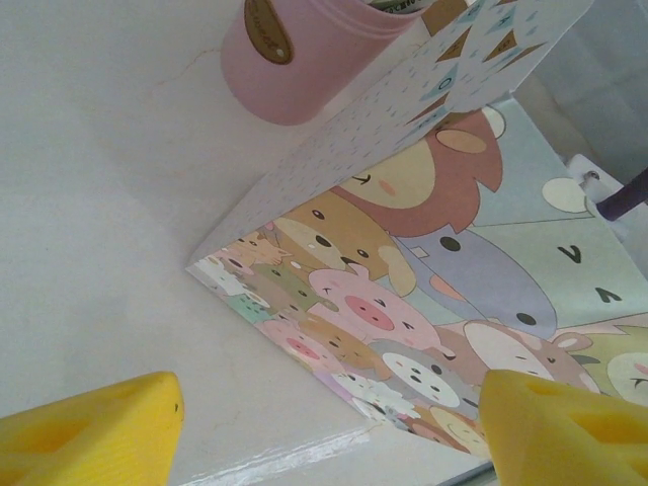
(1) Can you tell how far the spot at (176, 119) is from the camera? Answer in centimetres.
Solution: 32 centimetres
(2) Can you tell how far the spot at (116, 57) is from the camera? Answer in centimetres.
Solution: 30 centimetres
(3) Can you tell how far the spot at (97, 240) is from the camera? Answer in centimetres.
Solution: 28 centimetres
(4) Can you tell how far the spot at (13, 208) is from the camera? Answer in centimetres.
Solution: 26 centimetres
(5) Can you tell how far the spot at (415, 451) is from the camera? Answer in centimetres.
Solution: 37 centimetres
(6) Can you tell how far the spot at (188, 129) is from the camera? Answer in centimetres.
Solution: 32 centimetres
